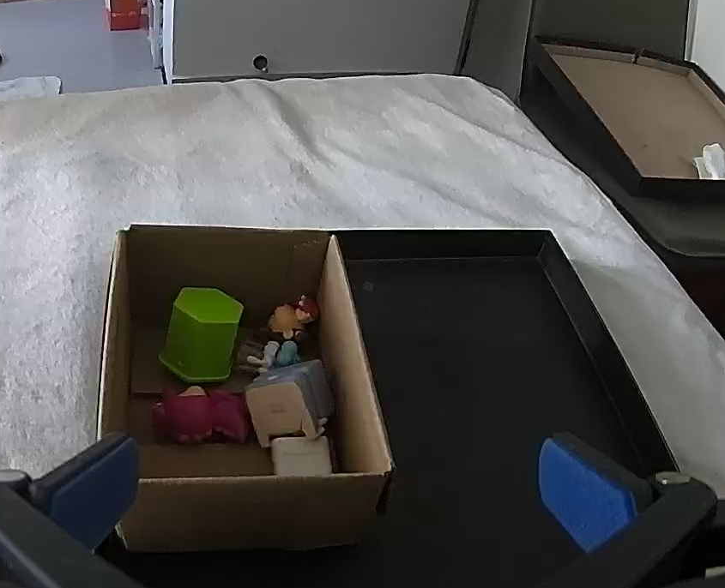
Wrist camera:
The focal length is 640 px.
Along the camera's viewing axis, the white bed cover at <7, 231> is fifty-two centimetres out.
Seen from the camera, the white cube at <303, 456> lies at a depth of thirty-six centimetres.
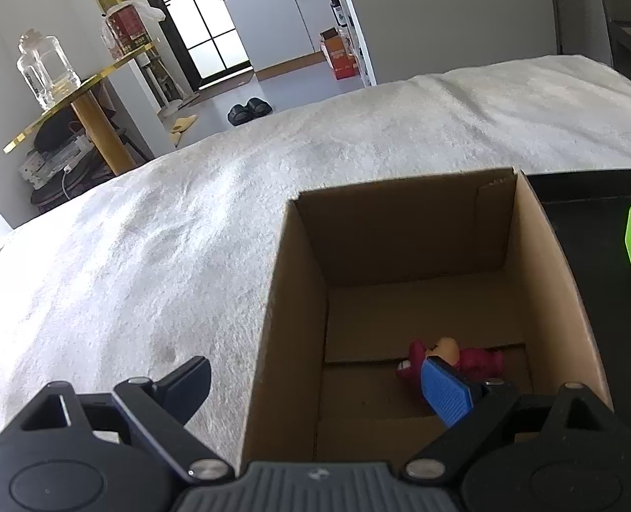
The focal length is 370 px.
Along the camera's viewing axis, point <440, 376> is eleven centimetres out.
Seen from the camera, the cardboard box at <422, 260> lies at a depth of twenty-four centimetres.
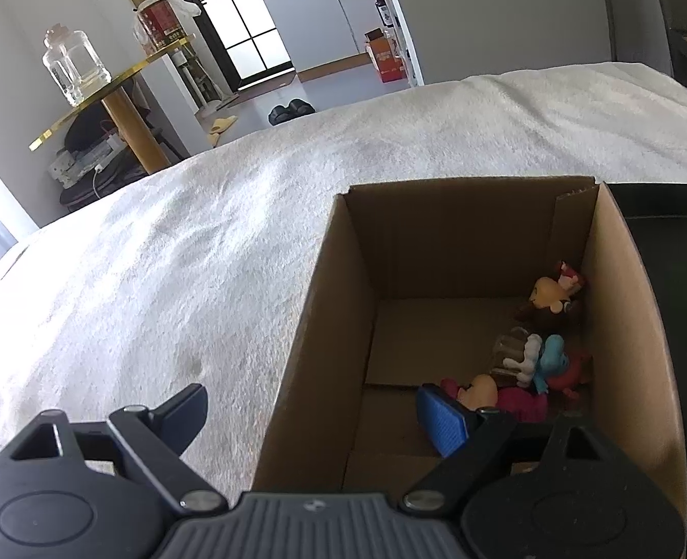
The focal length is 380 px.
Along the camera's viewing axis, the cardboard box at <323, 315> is sixteen centimetres out.
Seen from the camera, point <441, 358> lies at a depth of twenty-one centimetres.
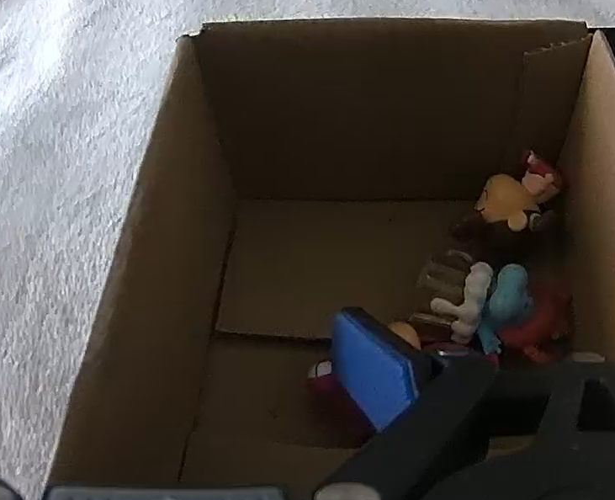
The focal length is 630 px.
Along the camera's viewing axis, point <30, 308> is twenty-six centimetres out.
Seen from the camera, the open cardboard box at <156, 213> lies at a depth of seventeen centimetres.
